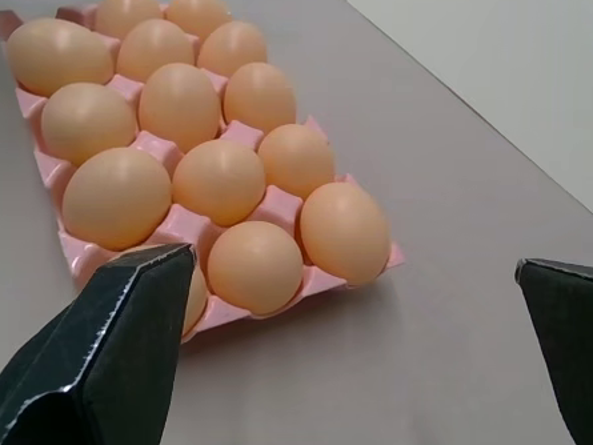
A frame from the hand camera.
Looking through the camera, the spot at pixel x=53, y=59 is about 26.0 cm away.
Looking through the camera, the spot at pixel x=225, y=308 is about 20.1 cm away.
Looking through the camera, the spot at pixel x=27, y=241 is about 24.7 cm away.
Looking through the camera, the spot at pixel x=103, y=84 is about 27.6 cm away.
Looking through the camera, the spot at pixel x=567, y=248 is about 29.1 cm away.
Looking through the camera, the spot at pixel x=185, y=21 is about 33.1 cm away.
